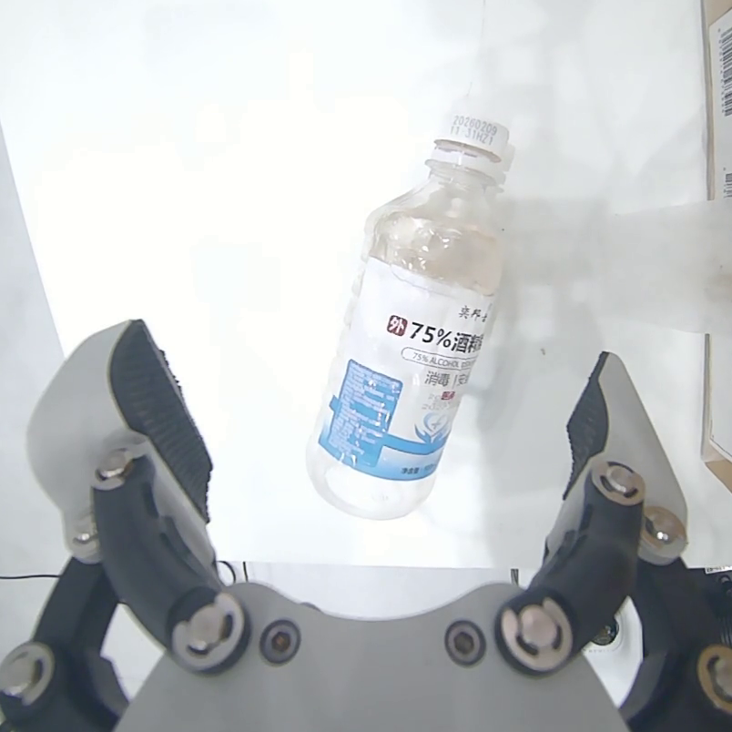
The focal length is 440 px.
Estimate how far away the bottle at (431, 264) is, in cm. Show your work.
Real size ≈ 17.3 cm
Endpoints: (365, 516), (470, 117)
Size in pixels = sqrt((470 - 365)^2 + (516 - 117)^2) = 413 px
Distance = focal length * real size / size in pixels = 440 * 17.3 / 413 = 18.4 cm
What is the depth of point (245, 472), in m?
0.281
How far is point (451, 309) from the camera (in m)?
0.170
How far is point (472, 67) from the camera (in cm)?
19.9
